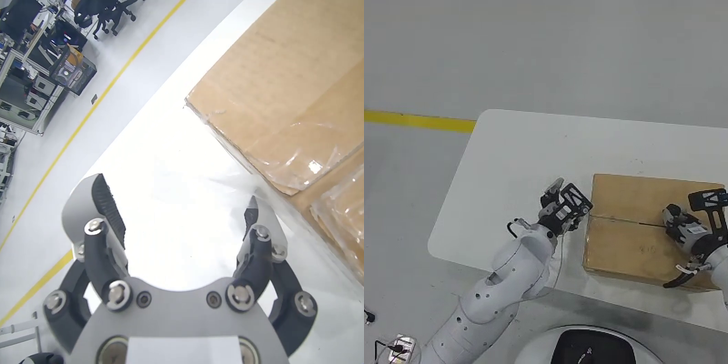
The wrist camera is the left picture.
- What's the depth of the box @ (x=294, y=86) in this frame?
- The estimated depth of the box @ (x=294, y=86) from the camera is 10.1 centimeters.
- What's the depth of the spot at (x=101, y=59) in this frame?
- The estimated depth of the spot at (x=101, y=59) from the camera is 226.8 centimeters.
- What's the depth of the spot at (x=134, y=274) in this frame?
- The estimated depth of the spot at (x=134, y=274) from the camera is 33.7 centimeters.
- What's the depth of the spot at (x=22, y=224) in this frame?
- The estimated depth of the spot at (x=22, y=224) from the camera is 242.5 centimeters.
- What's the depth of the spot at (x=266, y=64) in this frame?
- The estimated depth of the spot at (x=266, y=64) from the camera is 11.3 centimeters.
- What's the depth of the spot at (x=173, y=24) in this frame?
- The estimated depth of the spot at (x=173, y=24) from the camera is 158.0 centimeters.
